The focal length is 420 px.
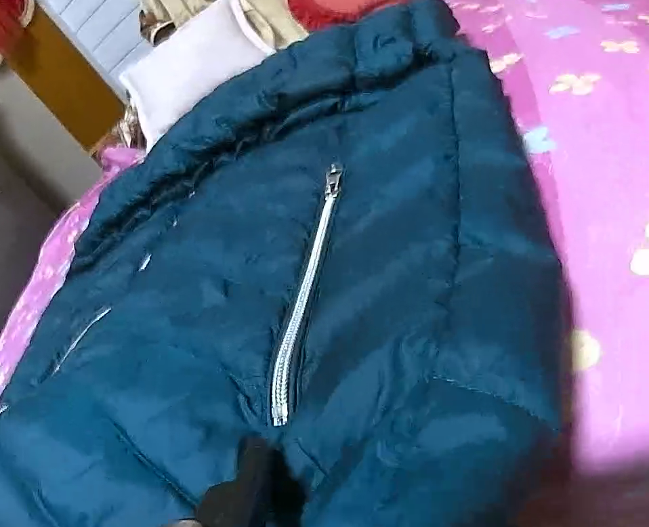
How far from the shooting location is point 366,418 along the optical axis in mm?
111

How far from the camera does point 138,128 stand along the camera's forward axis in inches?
46.54

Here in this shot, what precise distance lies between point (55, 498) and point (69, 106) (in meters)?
1.841

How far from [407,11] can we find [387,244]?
1.053 feet

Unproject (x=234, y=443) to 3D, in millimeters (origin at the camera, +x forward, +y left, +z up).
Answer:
(130, 31, -60)

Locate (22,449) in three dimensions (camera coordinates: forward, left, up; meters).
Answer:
(0.141, 0.141, -0.076)

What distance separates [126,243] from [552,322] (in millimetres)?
406

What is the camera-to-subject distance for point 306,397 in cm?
13.2

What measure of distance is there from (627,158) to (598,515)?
0.534ft

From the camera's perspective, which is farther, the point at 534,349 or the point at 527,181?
the point at 527,181

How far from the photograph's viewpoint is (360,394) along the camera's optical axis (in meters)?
0.118

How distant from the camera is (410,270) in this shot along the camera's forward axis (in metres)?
0.146

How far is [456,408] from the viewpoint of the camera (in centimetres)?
9.0

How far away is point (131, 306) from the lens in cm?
24.9

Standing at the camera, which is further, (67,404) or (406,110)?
(406,110)

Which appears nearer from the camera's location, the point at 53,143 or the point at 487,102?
the point at 487,102

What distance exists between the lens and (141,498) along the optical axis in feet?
0.389

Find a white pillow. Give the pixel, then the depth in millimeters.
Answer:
[189, 60], 995 millimeters
